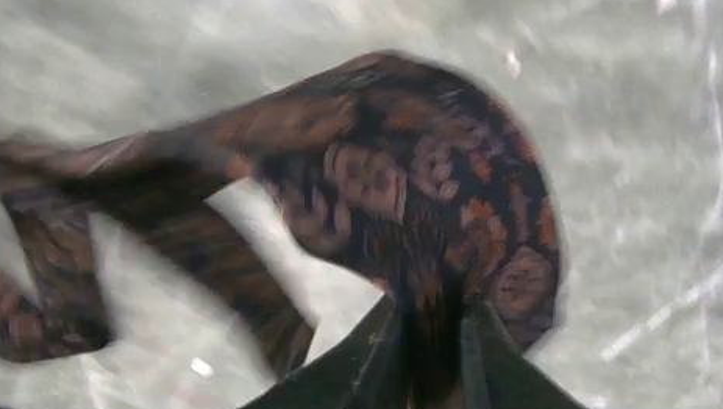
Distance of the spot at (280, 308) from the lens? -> About 0.40 metres from the camera.
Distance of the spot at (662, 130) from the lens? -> About 0.30 metres from the camera.
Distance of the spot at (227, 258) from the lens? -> About 0.40 metres from the camera.
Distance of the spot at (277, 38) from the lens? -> About 0.37 metres from the camera.
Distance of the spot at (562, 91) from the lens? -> About 0.32 metres from the camera.
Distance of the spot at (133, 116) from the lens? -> About 0.42 metres from the camera.
